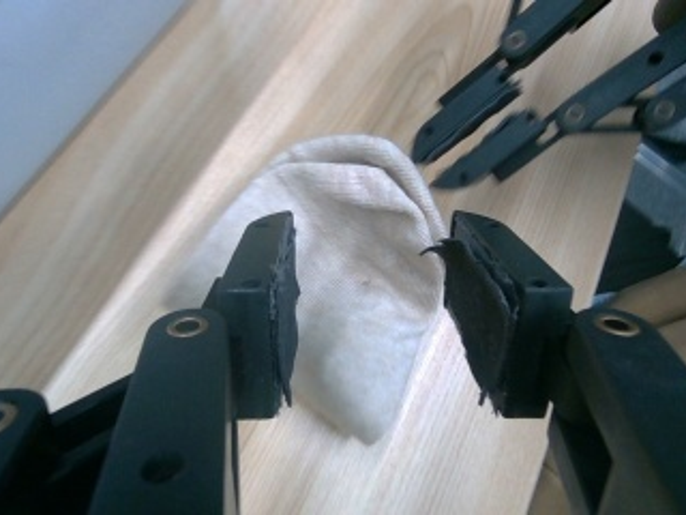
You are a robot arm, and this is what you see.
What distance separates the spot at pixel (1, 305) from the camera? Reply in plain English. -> Somewhere near 0.149 m.
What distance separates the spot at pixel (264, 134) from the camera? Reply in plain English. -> Somewhere near 0.191 m.
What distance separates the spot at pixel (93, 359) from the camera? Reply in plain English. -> Somewhere near 0.153 m.
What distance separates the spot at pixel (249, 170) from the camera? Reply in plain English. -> Somewhere near 0.185 m.
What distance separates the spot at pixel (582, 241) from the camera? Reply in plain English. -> Somewhere near 0.223 m.
